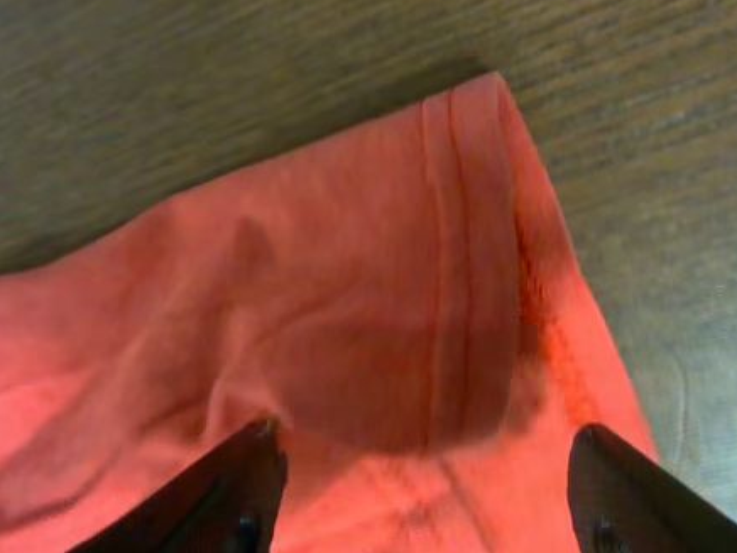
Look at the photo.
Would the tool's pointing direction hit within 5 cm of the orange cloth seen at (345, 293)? Yes
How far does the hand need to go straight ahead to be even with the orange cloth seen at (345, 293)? 2.6 cm
